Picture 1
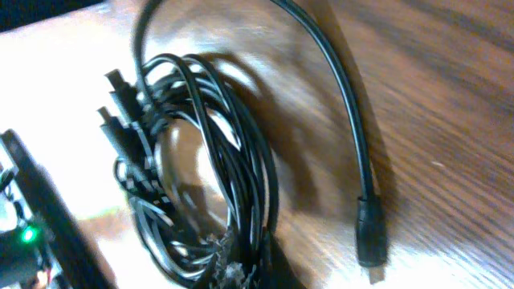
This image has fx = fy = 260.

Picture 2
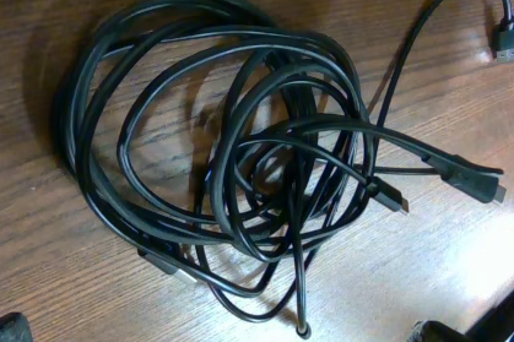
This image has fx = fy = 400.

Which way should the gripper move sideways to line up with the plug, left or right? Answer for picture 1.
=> right
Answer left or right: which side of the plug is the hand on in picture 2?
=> left
